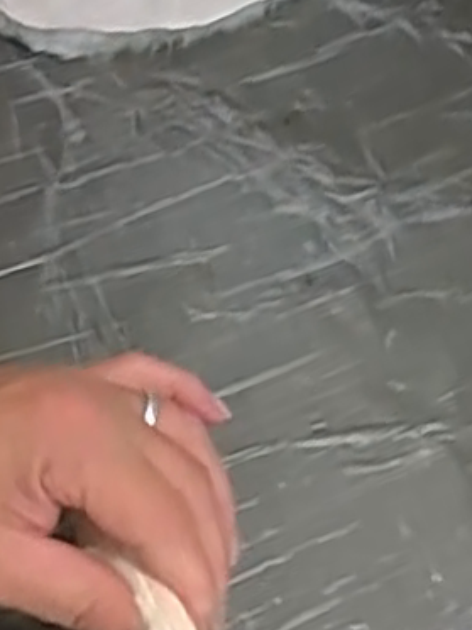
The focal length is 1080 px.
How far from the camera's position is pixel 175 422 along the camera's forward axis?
0.344 m

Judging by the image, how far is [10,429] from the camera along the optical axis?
0.296 meters

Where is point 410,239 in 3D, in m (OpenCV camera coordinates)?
(0.080, -0.035, 0.506)

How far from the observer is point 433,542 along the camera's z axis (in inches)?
16.69

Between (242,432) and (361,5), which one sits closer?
(242,432)

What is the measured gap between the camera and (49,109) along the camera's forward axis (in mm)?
533

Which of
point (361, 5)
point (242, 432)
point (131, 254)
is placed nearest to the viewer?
point (242, 432)

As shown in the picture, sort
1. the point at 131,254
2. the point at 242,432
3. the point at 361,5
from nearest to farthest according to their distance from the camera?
1. the point at 242,432
2. the point at 131,254
3. the point at 361,5

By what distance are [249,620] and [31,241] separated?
0.194 meters

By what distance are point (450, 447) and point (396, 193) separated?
0.437 ft

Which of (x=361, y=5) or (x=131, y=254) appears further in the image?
(x=361, y=5)

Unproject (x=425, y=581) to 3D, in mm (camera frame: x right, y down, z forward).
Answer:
(70, 99, 415)

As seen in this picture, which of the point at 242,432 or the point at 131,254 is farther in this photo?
the point at 131,254

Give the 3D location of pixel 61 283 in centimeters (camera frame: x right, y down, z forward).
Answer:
(-7.7, -1.4, 47.5)

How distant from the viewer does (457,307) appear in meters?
0.485

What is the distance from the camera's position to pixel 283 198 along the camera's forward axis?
513 mm

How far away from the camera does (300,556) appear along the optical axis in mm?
416

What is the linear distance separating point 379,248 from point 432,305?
1.49 inches

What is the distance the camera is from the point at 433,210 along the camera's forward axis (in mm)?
516

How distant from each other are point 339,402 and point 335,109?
6.63 inches

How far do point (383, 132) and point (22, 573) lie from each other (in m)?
0.319

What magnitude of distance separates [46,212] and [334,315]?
14.0 cm

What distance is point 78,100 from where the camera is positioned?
0.538 meters
